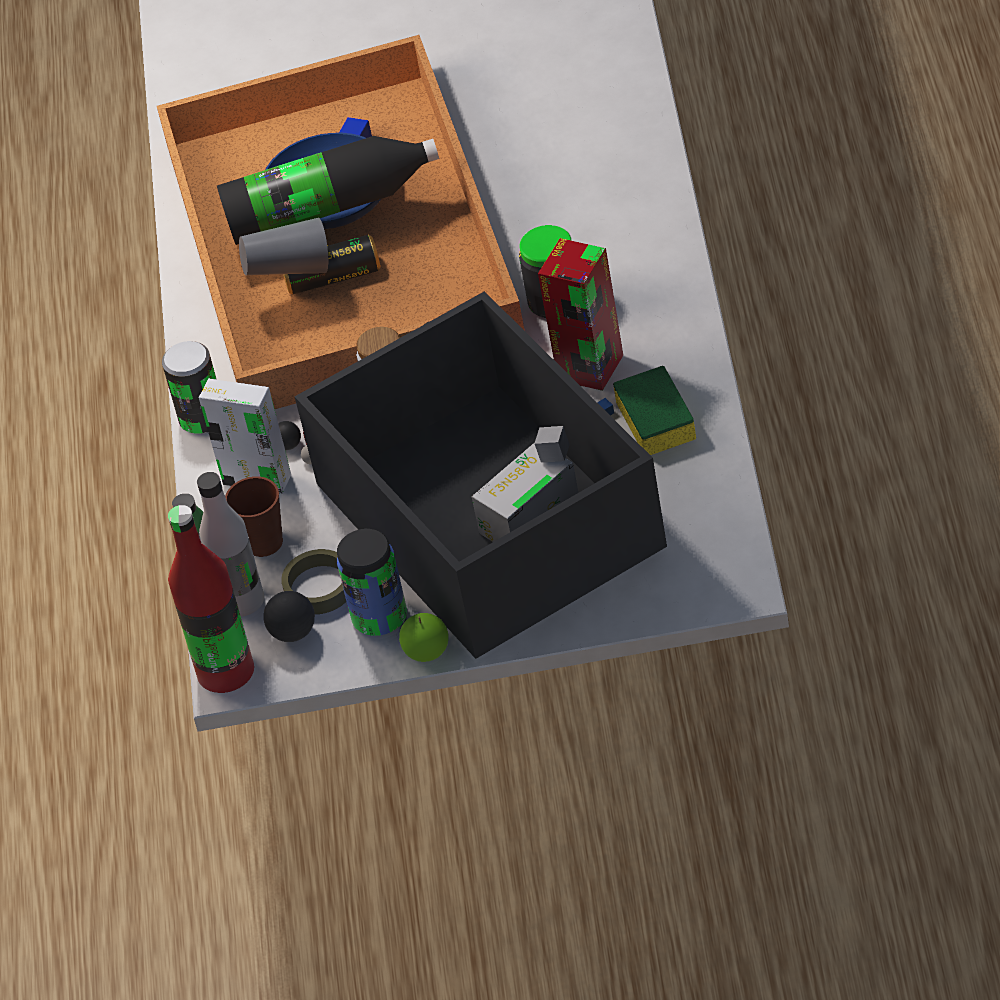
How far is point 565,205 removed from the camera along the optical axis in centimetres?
560.5

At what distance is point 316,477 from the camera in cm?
528.4

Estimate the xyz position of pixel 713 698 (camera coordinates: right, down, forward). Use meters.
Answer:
(0.317, 0.295, 5.850)

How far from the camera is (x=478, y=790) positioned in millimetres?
5793

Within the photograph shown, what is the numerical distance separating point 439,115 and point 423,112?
91mm

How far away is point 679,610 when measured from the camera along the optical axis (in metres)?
5.058

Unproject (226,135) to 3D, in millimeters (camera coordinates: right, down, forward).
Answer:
(-403, -537, 5805)

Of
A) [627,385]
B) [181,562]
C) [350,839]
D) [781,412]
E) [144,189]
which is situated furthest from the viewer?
[144,189]

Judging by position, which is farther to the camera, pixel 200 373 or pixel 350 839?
pixel 350 839

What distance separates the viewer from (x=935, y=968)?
5.465m

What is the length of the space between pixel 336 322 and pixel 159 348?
1.075m

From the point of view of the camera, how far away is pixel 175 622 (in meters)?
6.103

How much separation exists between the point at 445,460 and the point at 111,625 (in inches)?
39.82

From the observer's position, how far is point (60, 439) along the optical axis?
6411mm

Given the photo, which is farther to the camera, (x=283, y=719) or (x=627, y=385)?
(x=283, y=719)

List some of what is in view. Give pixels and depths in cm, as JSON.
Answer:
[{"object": "cube", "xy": [552, 444], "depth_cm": 513.2}, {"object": "bottle", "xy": [207, 609], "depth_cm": 495.3}]

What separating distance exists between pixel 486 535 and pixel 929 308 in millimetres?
1405

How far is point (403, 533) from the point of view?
5.050 meters
